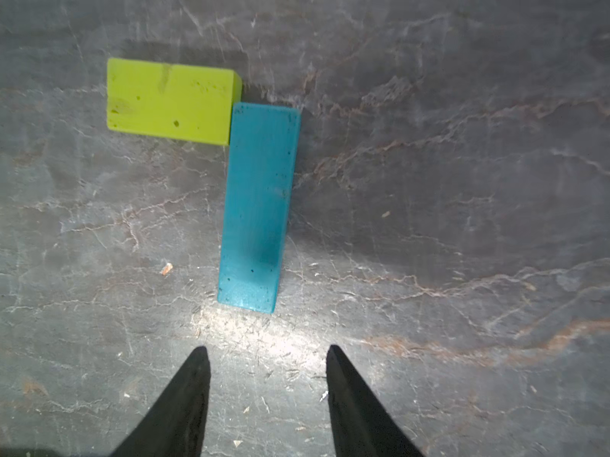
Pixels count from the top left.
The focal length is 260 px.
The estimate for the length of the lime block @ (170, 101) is 0.06 m.
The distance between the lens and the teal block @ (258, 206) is 0.12 m.
